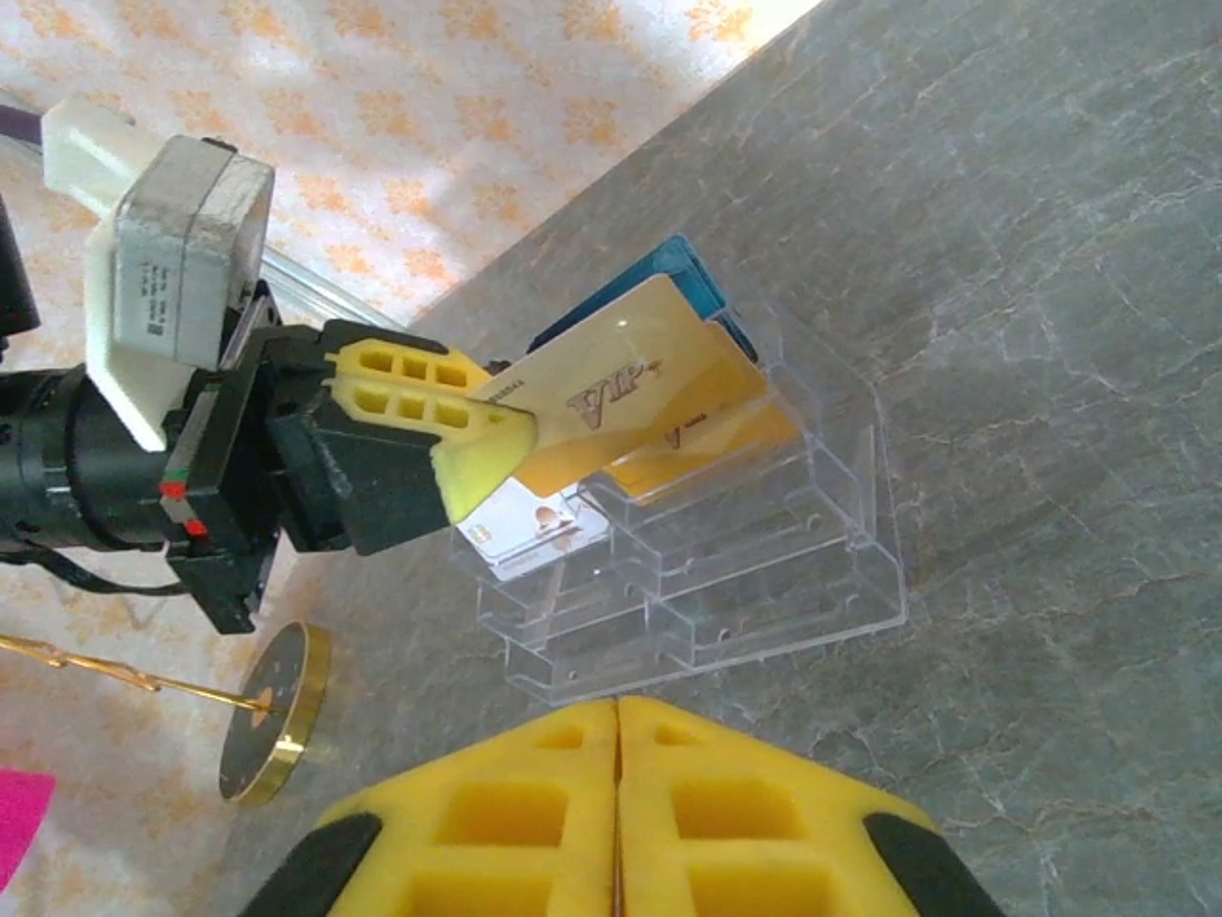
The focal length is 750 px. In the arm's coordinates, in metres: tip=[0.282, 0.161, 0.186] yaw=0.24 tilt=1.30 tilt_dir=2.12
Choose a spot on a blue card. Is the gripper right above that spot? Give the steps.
Blue card: at (682, 260)
Going straight down, the gripper lands at: (1138, 905)
Offset right in the picture ≈ -0.032 m
Offset up in the picture ≈ 0.190 m
Picture right, in the arm's axes = (cos(yaw), sin(yaw)) = (cos(0.24), sin(0.24)) = (0.971, 0.238)
Picture up, in the arm's axes = (-sin(yaw), cos(yaw)) = (-0.238, 0.971)
Move = offset right × picture right + offset up × picture up = -0.032 × (0.971, 0.238) + 0.190 × (-0.238, 0.971) = (-0.076, 0.177) m
Goal = tip + move = (0.282, 0.161) + (-0.076, 0.177) = (0.206, 0.338) m
Distance to move = √((-0.076)² + 0.177²) = 0.193 m
Lined up (within 0.02 m)? 0.193 ≥ 0.02, so no
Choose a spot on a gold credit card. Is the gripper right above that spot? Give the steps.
Gold credit card: at (615, 388)
Going straight down, the gripper lands at: (1138, 905)
Offset right in the picture ≈ -0.057 m
Offset up in the picture ≈ 0.138 m
Picture right, in the arm's axes = (cos(yaw), sin(yaw)) = (cos(0.24), sin(0.24)) = (0.971, 0.238)
Picture up, in the arm's axes = (-sin(yaw), cos(yaw)) = (-0.238, 0.971)
Move = offset right × picture right + offset up × picture up = -0.057 × (0.971, 0.238) + 0.138 × (-0.238, 0.971) = (-0.088, 0.120) m
Goal = tip + move = (0.282, 0.161) + (-0.088, 0.120) = (0.194, 0.281) m
Distance to move = √((-0.088)² + 0.120²) = 0.149 m
Lined up (within 0.02 m)? 0.149 ≥ 0.02, so no
